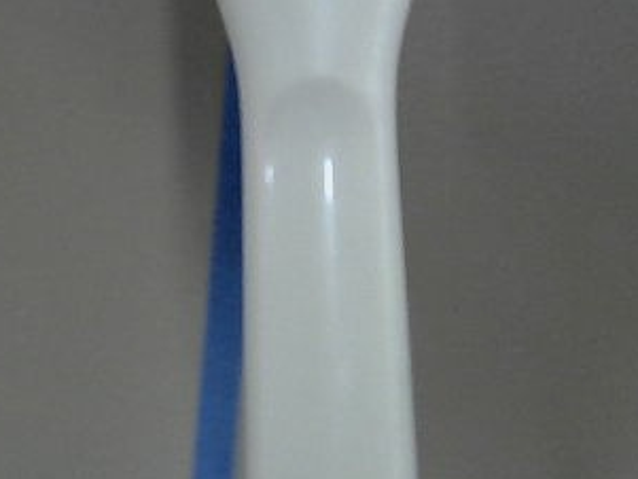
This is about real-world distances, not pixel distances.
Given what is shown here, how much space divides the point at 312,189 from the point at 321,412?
0.102 feet

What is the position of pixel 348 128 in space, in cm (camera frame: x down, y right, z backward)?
(-1.6, 0.4, -14.2)

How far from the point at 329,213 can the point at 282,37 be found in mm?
27

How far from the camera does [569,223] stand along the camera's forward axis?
0.239m

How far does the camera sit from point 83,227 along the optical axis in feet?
0.807

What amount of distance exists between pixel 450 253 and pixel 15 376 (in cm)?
11.5

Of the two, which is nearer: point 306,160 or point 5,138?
point 306,160

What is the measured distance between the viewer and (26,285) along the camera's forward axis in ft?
0.818

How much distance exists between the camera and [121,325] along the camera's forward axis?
249 mm

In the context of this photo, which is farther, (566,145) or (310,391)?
(566,145)

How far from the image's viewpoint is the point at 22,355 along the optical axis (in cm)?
25.2

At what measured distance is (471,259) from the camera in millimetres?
241

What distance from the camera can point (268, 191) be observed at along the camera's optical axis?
0.143 meters

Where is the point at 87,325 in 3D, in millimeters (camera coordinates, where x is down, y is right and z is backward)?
(22, -59, -250)

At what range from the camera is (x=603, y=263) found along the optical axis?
23.9cm

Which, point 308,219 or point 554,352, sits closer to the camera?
point 308,219

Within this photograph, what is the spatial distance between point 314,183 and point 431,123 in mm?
102

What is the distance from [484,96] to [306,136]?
10.5 centimetres

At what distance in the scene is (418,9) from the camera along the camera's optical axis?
234mm

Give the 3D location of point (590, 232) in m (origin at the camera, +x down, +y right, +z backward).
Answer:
(-0.002, 0.064, -0.239)
